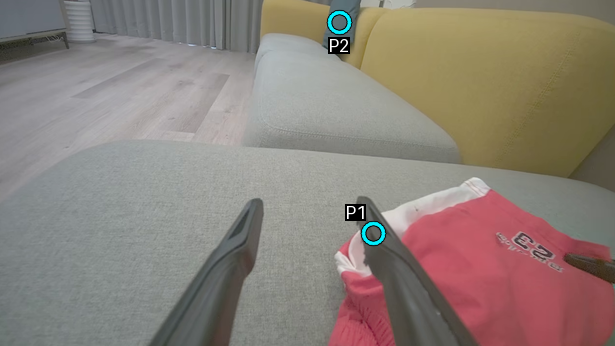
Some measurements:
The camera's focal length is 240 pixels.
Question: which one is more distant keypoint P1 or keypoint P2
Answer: keypoint P2

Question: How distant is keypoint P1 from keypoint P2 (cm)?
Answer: 189.0 centimetres

